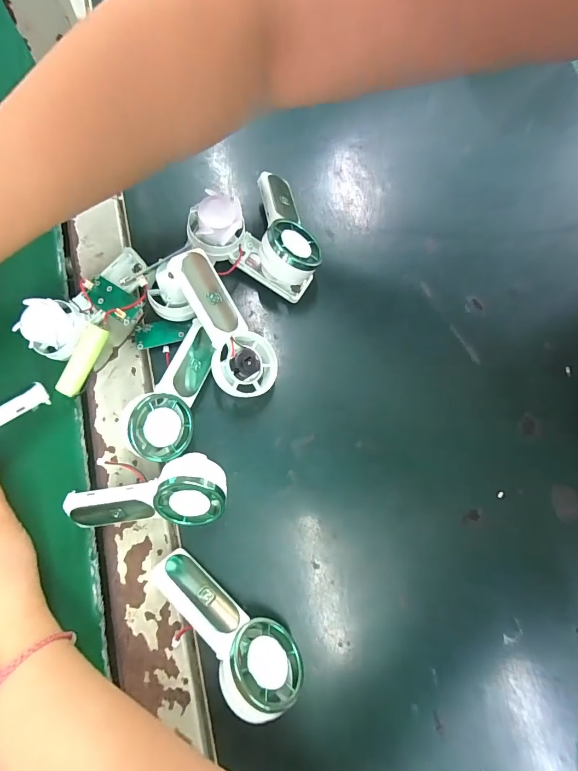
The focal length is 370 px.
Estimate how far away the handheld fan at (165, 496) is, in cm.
21.0
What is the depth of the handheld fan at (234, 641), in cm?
19.5
